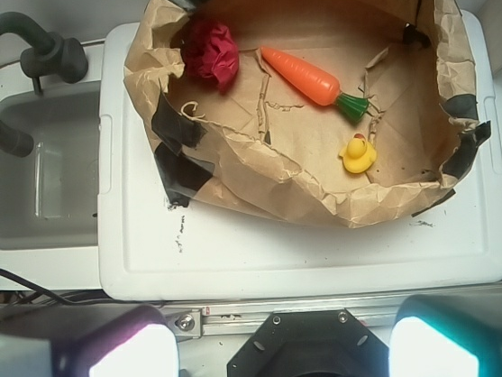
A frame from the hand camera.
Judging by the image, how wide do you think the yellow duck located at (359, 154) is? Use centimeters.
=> approx. 3.2 centimeters
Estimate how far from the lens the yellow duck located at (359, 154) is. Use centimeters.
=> approx. 27.8 centimeters
